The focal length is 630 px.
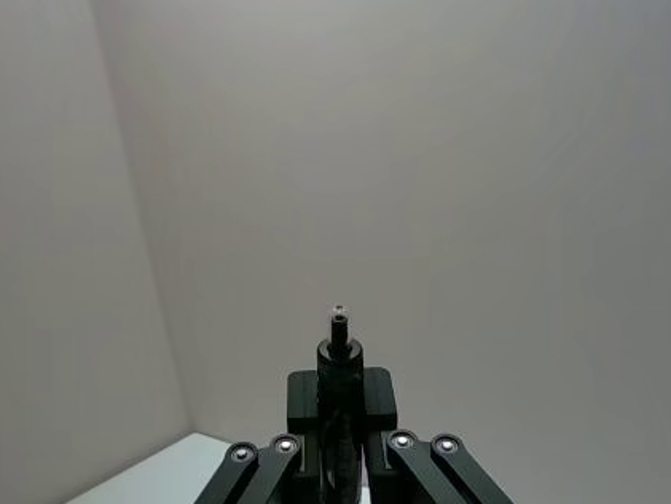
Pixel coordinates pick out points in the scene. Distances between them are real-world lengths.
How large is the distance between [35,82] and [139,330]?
0.379 metres

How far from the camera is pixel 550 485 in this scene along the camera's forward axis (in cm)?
58.2

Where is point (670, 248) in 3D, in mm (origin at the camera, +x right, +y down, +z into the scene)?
(241, -3, 456)

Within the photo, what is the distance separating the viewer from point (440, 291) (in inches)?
23.82

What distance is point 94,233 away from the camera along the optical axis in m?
0.873

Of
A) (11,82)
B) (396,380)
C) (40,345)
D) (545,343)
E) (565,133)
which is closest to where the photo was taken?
(565,133)

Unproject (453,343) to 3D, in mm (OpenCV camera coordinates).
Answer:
(113, 87, 612)

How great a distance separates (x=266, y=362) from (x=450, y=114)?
426 millimetres

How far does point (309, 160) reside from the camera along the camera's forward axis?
67.4 cm

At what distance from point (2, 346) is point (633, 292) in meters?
0.726

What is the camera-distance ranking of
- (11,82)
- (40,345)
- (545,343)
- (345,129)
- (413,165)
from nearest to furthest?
(545,343) < (413,165) < (345,129) < (11,82) < (40,345)

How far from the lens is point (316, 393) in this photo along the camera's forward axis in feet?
0.490

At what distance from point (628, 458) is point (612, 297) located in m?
0.137

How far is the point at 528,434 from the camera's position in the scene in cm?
58.3

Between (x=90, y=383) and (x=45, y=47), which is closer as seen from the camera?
(x=45, y=47)

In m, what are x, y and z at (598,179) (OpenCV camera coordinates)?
(0.199, -0.055, 0.475)

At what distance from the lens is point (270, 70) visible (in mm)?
675

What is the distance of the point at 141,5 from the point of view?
2.616ft

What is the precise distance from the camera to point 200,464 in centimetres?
85.6

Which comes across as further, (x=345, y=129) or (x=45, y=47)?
(x=45, y=47)

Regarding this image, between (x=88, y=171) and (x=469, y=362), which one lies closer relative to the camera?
(x=469, y=362)

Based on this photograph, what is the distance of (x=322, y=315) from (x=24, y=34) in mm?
528

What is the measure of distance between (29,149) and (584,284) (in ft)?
2.243
